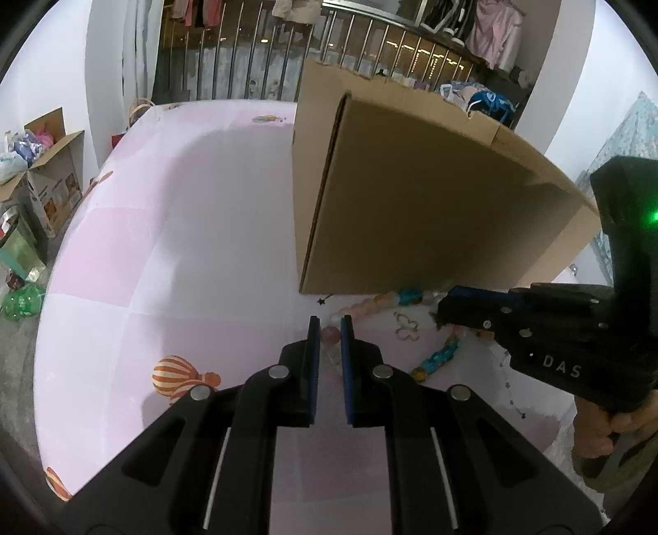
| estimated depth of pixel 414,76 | 1707 millimeters |
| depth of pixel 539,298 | 112 millimeters |
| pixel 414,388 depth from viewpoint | 67 millimeters |
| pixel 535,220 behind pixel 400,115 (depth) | 46 millimeters |
